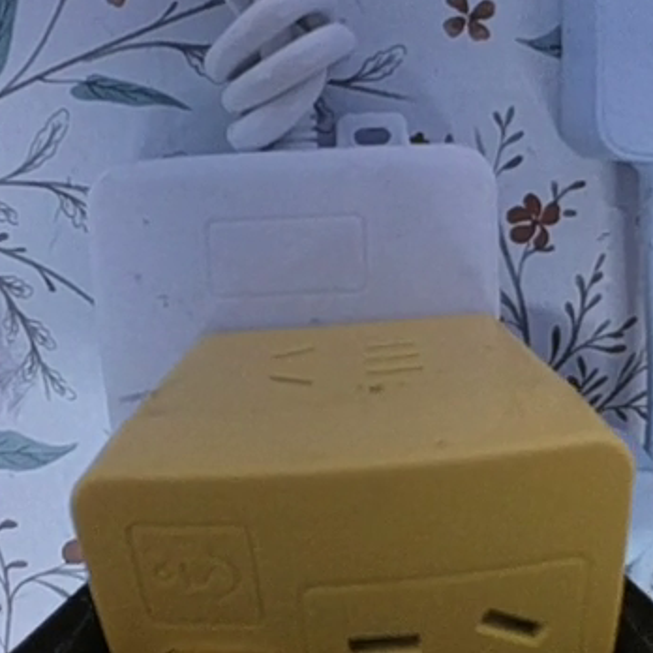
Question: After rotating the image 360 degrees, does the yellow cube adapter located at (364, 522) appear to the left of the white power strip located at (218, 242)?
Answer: no

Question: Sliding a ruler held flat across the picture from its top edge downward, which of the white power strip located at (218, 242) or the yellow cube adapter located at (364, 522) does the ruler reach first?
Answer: the white power strip

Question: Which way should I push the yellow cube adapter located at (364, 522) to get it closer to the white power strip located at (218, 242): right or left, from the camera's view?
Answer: left

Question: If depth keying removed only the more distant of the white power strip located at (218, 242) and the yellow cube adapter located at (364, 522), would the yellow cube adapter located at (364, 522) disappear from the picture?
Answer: no

